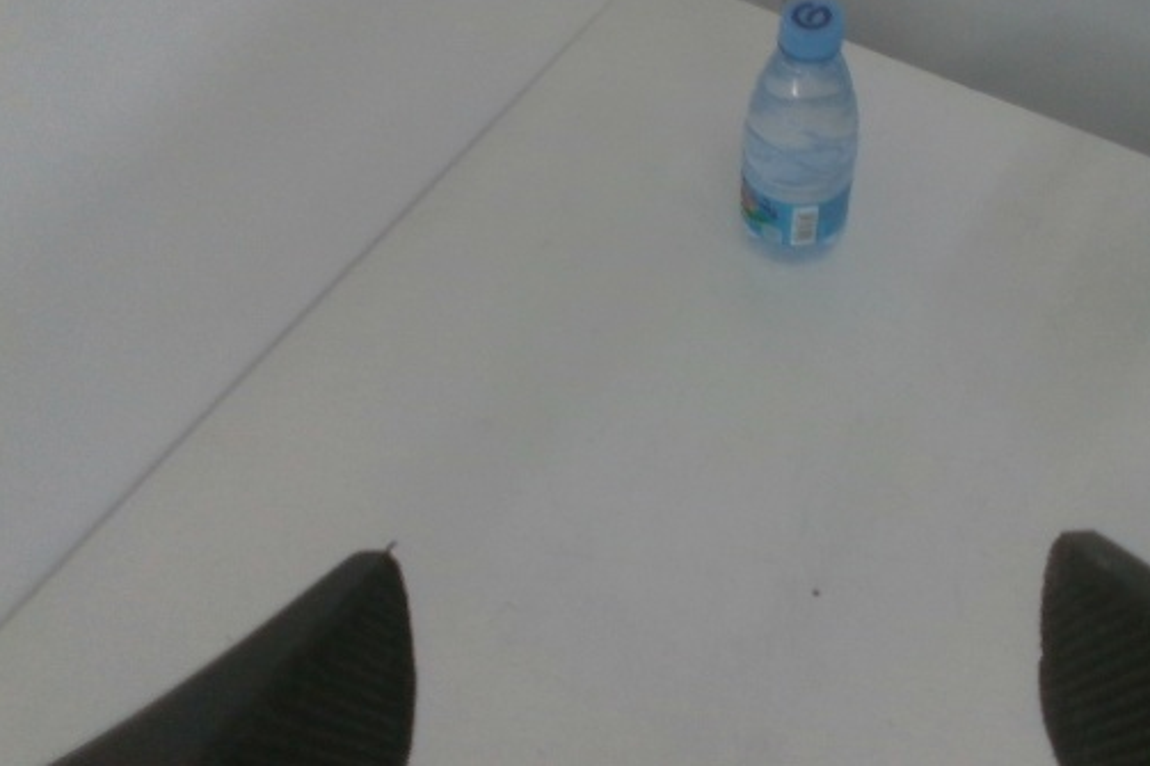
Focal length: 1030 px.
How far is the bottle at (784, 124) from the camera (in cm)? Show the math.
Actual span ≈ 6.1 cm
Edge pixels: (744, 121), (858, 131)
Span in the image = √((858 − 744)² + (131 − 121)²) = 114 px
Distance = focal length × actual span / span in the image = 1030 × 6.1 / 114 = 55.1 cm
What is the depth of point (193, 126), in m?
0.499
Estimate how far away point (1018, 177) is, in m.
0.652
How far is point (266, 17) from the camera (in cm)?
50.8
